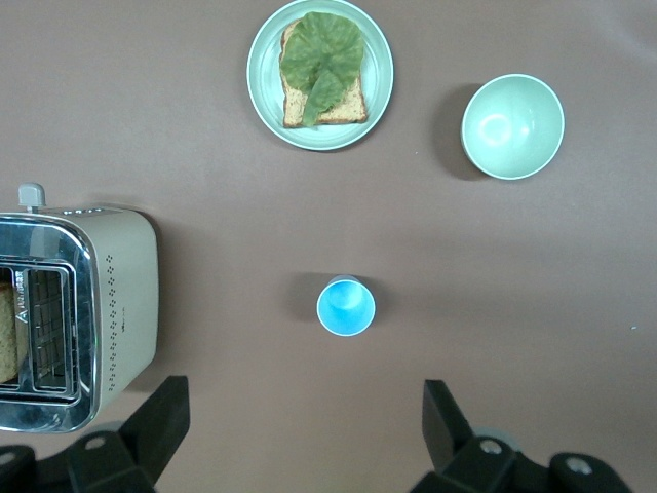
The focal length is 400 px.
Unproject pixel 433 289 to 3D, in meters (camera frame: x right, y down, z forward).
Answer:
(0.156, 0.059, 0.611)

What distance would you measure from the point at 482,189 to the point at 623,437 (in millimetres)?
477

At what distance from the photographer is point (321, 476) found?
0.659 m

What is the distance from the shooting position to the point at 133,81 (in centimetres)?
56.3

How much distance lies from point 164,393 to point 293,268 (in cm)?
47.0

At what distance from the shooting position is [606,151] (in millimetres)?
580

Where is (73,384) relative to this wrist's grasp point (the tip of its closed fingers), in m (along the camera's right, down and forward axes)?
(-0.283, 0.090, 0.283)

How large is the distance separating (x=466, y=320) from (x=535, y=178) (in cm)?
23.7

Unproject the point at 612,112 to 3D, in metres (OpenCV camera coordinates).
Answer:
(0.407, -0.201, 0.571)

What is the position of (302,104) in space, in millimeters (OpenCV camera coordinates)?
(-40, -201, 545)

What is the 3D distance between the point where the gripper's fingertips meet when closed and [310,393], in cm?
50.1

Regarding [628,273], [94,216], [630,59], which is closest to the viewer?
[94,216]

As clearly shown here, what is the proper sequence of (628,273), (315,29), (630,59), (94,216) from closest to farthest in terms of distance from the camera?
(94,216) < (315,29) < (630,59) < (628,273)

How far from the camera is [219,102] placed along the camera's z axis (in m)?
0.567

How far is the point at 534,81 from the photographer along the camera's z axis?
517 millimetres

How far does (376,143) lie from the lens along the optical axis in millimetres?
577

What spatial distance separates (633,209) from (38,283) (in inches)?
31.59

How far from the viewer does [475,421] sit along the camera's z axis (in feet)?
2.111

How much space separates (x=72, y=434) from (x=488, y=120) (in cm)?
81.1

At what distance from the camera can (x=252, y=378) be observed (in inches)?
24.89

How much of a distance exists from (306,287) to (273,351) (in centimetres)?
11.7

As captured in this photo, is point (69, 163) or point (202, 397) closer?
point (69, 163)

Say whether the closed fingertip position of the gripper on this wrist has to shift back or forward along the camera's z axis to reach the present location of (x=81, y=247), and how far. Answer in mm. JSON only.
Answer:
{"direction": "forward", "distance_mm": 256}

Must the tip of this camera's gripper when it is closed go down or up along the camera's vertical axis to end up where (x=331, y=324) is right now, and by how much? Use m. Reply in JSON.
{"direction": "down", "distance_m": 0.039}

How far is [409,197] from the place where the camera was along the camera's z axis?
0.589 meters

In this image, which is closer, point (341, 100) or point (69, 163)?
point (341, 100)
